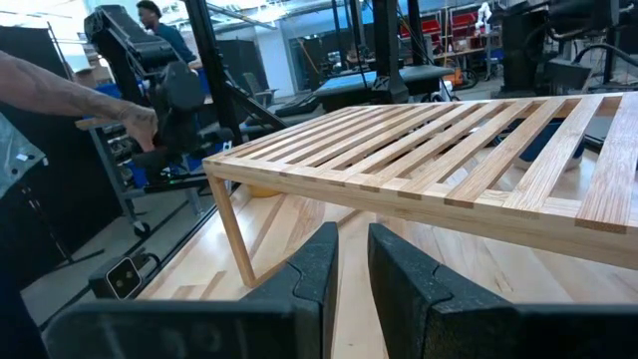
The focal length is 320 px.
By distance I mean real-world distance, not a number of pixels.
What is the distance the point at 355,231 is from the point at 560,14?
0.423m

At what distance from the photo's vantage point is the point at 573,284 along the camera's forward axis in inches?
11.98

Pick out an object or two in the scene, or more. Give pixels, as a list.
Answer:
- rack (419, 150)

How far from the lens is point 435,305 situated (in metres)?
0.056

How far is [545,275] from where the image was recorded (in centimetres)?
32.3

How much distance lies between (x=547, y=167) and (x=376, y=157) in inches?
4.16

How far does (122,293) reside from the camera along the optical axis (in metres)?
0.430

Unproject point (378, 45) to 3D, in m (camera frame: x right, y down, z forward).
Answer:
(0.121, -0.286, 0.680)

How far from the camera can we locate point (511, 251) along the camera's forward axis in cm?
37.0

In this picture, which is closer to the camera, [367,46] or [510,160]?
[510,160]

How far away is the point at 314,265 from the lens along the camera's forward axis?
2.90 inches

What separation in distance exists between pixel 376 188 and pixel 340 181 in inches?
1.10

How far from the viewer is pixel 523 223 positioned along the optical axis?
0.446ft

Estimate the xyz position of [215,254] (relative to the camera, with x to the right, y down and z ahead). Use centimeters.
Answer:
(-17.4, 12.2, 53.3)

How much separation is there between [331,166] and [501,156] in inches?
4.33

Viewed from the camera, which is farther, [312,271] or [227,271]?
[227,271]

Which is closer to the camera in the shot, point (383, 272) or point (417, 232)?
point (383, 272)

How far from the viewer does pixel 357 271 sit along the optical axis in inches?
16.06
